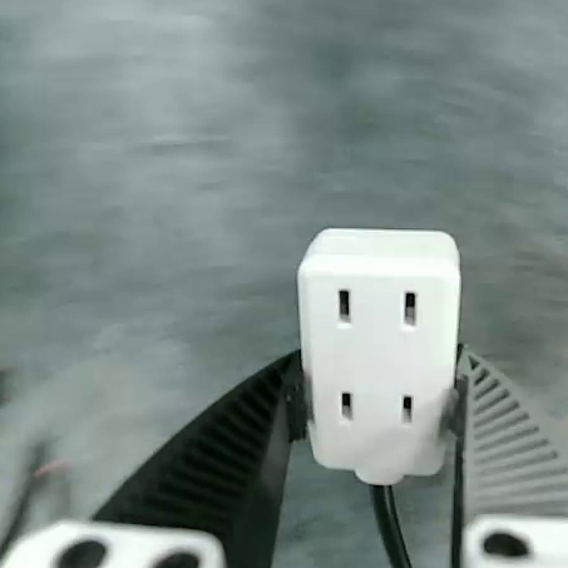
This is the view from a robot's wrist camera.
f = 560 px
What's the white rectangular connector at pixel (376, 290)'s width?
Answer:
3.1 centimetres.
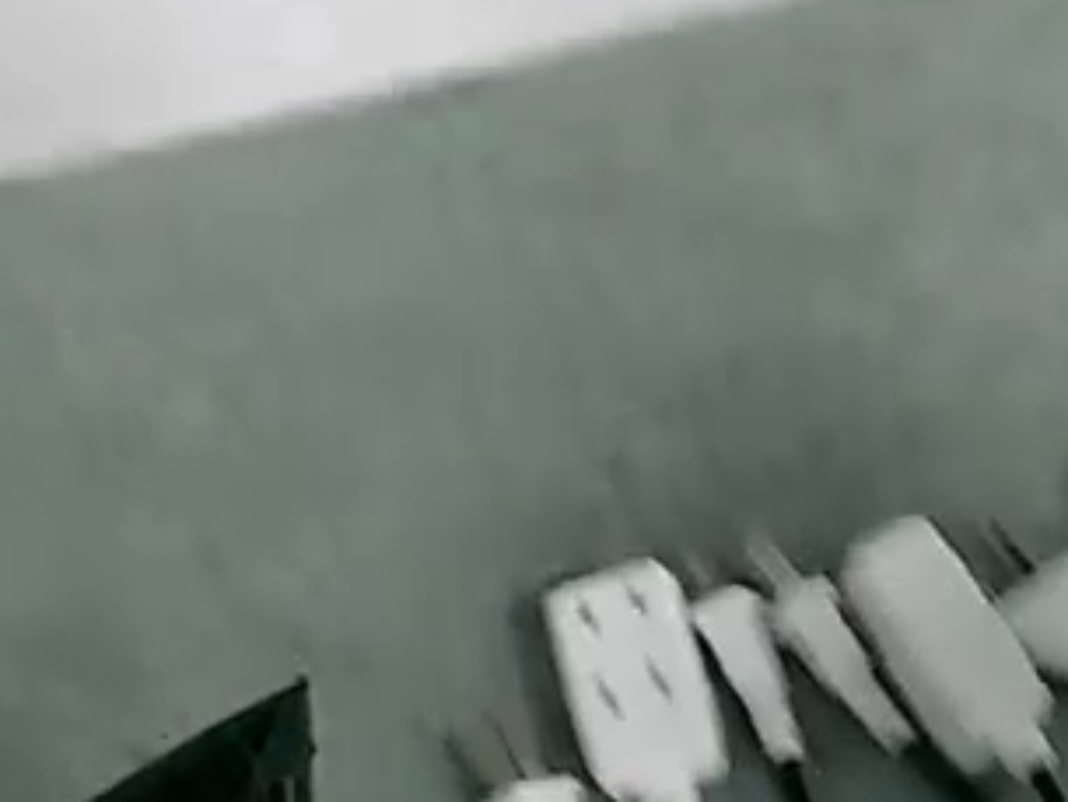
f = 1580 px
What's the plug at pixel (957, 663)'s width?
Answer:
2.5 centimetres.
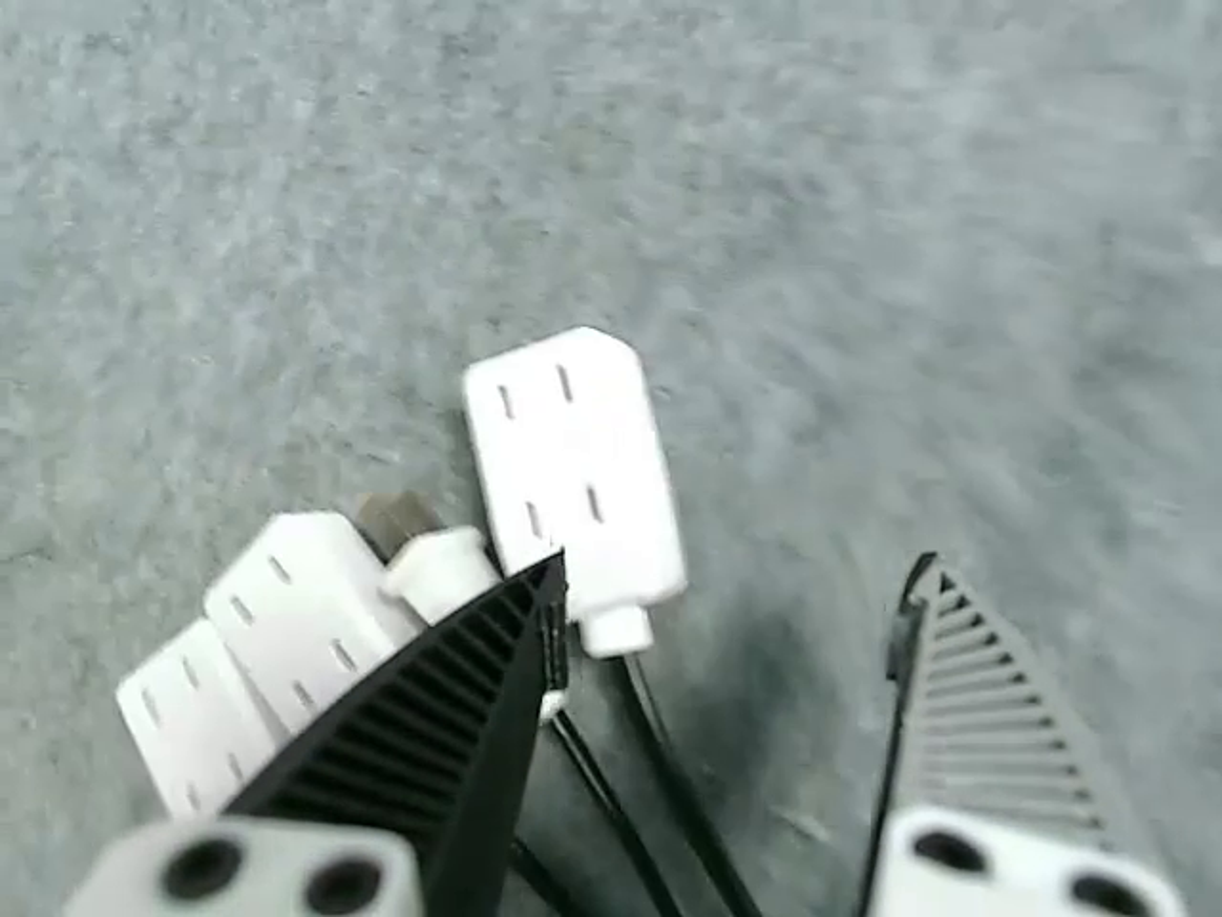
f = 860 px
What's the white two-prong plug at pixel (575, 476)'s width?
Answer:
3.3 centimetres.
